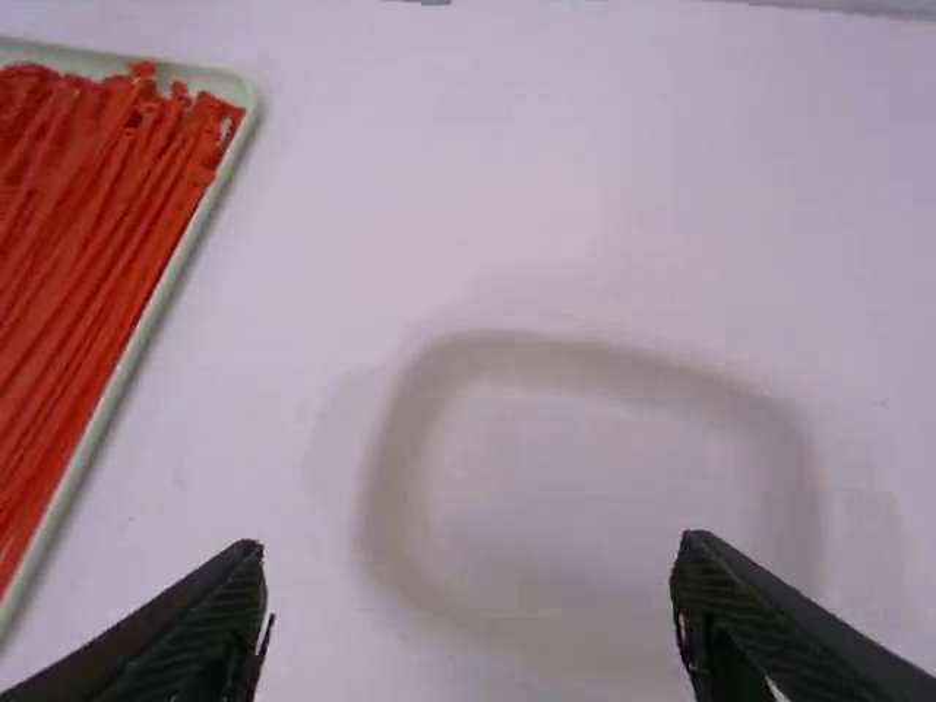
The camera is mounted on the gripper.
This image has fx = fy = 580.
<question>Along the approach direction, how far must the gripper still advance to reach the dish at (585, 483) in inches? Format: JSON</question>
<answer>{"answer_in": 5.9}</answer>
<question>Which way to the dish at (585, 483) from the tool tip, left or right? Format: JSON</question>
<answer>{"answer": "right"}</answer>
